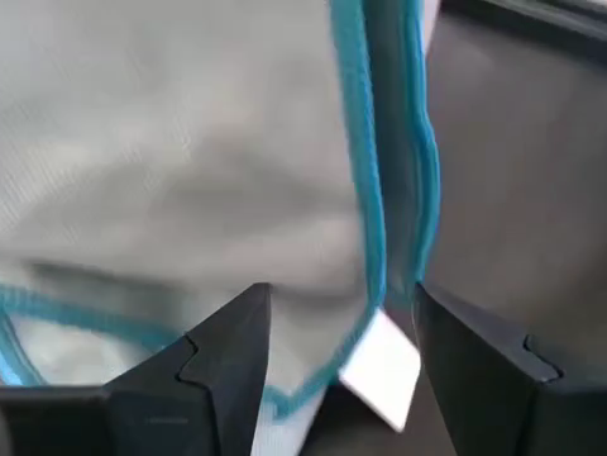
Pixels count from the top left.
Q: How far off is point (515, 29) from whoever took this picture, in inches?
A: 15.6 in
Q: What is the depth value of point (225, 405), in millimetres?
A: 66 mm
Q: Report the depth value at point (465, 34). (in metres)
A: 0.393 m
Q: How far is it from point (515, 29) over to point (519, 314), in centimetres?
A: 32.1 cm
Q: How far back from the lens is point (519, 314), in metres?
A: 0.201 m
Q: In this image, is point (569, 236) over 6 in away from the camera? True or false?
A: true
